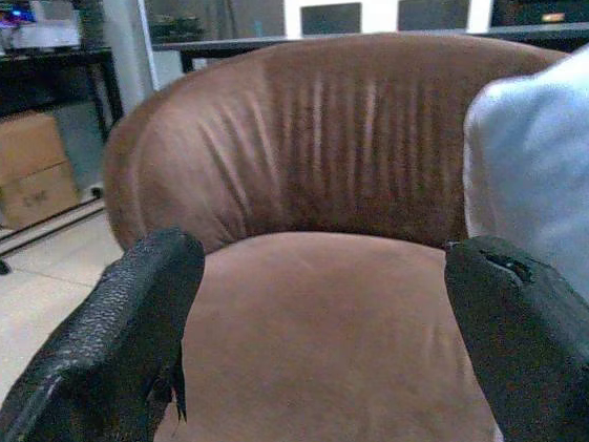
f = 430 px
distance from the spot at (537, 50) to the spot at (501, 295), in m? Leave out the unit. 0.775
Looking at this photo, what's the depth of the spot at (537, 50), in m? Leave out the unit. 0.700
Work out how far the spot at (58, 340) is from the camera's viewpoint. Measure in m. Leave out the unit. 0.061
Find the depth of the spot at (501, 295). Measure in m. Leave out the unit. 0.079
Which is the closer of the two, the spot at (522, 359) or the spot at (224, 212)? spot at (522, 359)
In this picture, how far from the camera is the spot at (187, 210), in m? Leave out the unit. 0.729
